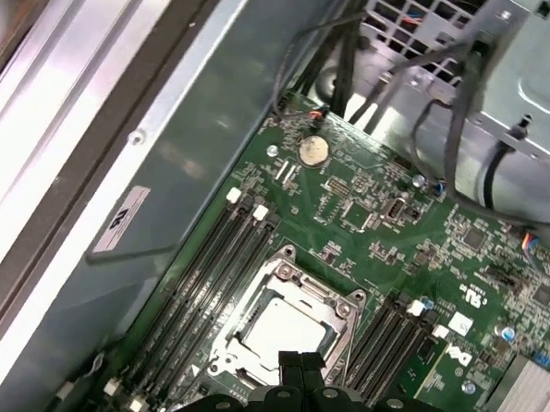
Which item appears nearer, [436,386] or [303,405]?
[303,405]

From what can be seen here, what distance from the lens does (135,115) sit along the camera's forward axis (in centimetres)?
10.4

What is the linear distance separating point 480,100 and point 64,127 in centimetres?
27.4

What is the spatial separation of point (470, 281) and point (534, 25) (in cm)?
15.3

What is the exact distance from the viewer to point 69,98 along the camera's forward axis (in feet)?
0.904

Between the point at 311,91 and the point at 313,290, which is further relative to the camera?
the point at 311,91

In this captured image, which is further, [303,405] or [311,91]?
[311,91]

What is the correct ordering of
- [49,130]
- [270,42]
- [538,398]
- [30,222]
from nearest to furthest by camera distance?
[30,222]
[270,42]
[538,398]
[49,130]

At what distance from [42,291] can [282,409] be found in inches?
2.94

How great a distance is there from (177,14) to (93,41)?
0.723 feet

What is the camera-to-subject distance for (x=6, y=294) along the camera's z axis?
0.333 feet

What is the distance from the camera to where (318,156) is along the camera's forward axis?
244 mm

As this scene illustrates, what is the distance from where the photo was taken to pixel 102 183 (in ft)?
0.338

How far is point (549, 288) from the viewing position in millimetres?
240

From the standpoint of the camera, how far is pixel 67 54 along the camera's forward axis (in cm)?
28.0

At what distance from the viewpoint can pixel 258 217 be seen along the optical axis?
0.233m

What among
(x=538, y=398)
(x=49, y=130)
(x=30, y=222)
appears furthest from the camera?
(x=49, y=130)

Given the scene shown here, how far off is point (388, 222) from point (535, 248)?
0.325 feet

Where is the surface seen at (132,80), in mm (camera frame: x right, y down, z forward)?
(-40, -35, 103)

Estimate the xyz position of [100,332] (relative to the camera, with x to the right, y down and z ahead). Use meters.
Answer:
(-0.105, 0.076, 0.216)

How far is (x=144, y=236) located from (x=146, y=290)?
0.085 metres

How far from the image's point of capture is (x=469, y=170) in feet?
0.851

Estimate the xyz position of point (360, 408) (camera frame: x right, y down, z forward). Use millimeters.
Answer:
(23, 55, 98)
